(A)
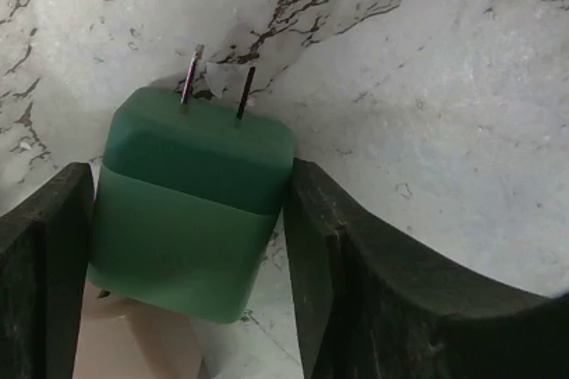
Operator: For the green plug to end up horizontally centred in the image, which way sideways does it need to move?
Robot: right
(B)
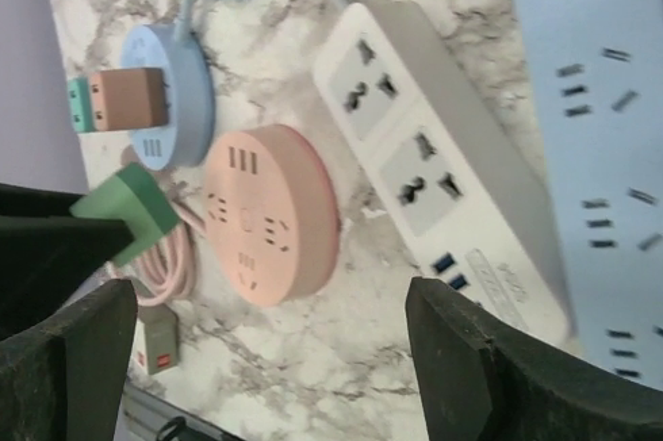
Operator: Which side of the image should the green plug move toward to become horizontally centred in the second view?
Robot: right
